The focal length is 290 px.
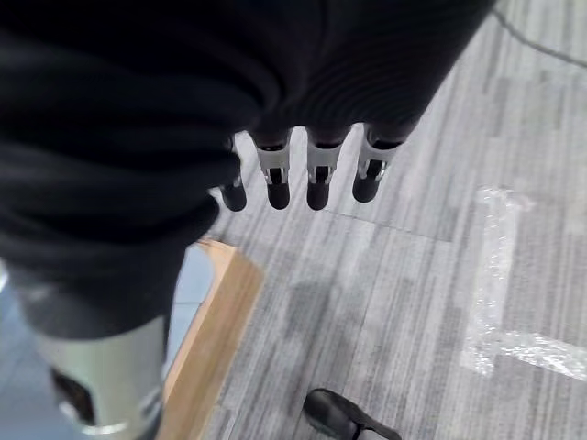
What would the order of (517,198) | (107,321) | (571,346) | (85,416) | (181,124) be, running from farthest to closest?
(517,198) > (571,346) > (85,416) > (107,321) > (181,124)

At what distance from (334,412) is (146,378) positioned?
46.3 centimetres

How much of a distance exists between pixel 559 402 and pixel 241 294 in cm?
58.8

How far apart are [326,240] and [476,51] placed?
24.15 inches

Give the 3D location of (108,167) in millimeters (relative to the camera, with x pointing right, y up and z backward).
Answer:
(-36, 14, -60)

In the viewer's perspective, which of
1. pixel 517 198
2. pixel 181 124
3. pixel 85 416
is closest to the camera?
pixel 181 124

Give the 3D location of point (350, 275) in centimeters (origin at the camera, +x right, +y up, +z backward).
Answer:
(15.3, -8.8, -61.9)

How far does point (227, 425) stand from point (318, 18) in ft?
2.235

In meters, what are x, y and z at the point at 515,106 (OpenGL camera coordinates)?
(0.543, 0.294, -0.659)

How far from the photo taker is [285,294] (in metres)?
0.632

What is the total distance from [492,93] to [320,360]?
0.728 m

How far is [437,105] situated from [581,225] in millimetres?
387

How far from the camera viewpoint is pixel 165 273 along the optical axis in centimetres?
6.9

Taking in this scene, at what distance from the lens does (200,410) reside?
53.7 centimetres

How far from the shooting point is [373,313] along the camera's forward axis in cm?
58.9

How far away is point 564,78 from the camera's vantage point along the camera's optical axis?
65.5 centimetres

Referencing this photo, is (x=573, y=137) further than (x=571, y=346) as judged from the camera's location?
Yes

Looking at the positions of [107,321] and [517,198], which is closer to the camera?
[107,321]

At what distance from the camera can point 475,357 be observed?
0.535 meters

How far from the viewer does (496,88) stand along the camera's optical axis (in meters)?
0.680

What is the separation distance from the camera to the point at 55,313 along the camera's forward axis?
0.065 meters

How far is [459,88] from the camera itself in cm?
70.0

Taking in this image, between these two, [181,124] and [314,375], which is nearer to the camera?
[181,124]
